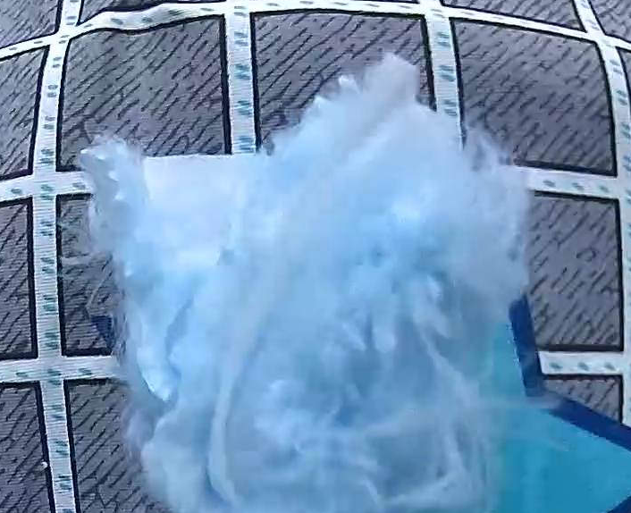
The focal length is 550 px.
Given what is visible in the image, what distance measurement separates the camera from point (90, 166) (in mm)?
104

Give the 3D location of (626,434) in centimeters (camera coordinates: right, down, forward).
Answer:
(6.7, 3.3, 9.9)

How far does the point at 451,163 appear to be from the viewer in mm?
101

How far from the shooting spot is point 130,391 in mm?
96

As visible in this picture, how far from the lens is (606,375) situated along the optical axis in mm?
101

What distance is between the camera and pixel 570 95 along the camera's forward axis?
110mm

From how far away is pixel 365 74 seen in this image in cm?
10.8

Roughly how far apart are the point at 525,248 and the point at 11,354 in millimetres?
105

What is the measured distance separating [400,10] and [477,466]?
0.310ft

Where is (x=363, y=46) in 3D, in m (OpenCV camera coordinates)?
(0.010, -0.045, 0.110)

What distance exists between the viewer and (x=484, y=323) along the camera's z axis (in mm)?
98

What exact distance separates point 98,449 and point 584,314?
10.2 centimetres

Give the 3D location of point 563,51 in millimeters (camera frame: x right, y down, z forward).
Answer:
(56, -50, 111)

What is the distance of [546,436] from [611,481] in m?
0.02

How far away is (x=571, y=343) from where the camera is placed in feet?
0.33

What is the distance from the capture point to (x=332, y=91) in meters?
0.11

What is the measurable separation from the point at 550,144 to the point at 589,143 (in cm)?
1.0

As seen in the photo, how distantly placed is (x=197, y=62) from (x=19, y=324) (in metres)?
0.07
